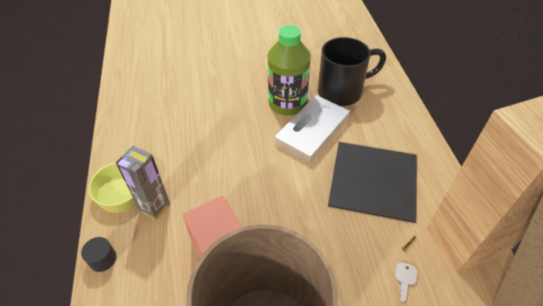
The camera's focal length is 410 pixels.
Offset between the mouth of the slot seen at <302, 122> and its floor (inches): 0.7 inches
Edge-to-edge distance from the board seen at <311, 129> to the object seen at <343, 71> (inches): 0.5 inches
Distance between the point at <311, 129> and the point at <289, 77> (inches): 3.1 inches
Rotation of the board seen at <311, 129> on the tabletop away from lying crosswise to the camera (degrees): 53°
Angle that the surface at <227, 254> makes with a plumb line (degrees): 2°
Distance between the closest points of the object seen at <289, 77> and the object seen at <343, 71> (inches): 0.8 inches
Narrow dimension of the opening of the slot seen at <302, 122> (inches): 0.5 inches
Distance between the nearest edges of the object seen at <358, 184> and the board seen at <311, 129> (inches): 0.5 inches
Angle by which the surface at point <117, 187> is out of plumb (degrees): 90°
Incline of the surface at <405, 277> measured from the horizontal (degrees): 1°
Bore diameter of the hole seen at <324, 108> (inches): 0.6 inches
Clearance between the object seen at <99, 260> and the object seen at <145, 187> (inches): 2.1 inches
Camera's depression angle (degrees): 50°
